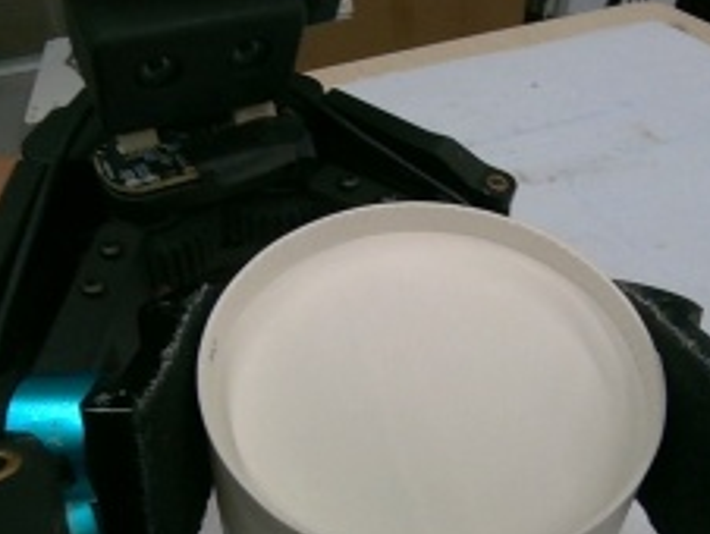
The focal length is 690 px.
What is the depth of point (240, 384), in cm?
8.5
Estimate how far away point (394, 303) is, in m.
0.091
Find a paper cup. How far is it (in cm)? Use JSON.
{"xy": [428, 378], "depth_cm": 8.4}
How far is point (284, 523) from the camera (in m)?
0.071
